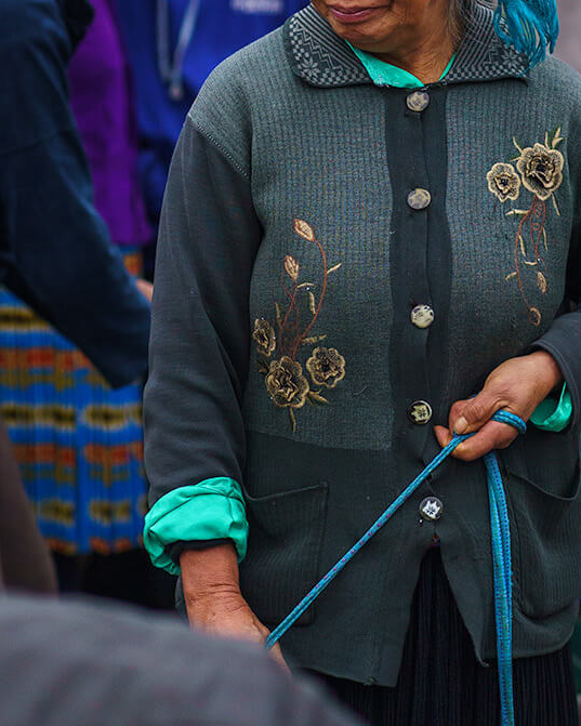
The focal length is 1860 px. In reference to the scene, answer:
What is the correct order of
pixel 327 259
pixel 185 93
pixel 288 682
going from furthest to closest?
pixel 185 93 > pixel 327 259 > pixel 288 682

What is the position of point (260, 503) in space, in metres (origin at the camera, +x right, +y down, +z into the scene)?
(-0.04, 0.17, 2.28)

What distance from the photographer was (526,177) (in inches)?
88.8

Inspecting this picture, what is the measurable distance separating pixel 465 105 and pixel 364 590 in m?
0.60

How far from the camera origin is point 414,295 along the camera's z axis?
221 cm

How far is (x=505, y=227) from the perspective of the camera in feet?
7.36

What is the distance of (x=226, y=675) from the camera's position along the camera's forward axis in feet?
3.78

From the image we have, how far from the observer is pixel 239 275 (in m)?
2.25

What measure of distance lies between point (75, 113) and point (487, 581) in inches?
77.8

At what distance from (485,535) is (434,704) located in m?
0.22

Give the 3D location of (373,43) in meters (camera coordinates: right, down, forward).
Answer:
(0.10, -0.39, 2.26)

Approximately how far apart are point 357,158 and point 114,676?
47.2 inches

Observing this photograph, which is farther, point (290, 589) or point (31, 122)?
point (31, 122)

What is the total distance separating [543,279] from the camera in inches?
89.8

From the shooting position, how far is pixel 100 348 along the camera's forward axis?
10.3 feet

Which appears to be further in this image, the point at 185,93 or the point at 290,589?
the point at 185,93

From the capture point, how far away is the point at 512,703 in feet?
7.54

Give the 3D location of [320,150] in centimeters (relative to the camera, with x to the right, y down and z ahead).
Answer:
(4, -25, 222)

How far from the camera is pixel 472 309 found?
7.31ft

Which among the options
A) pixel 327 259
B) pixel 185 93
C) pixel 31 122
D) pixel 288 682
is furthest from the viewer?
pixel 185 93

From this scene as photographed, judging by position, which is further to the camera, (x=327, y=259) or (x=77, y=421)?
(x=77, y=421)

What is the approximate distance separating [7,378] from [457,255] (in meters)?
2.11

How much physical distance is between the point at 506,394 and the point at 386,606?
0.97 ft
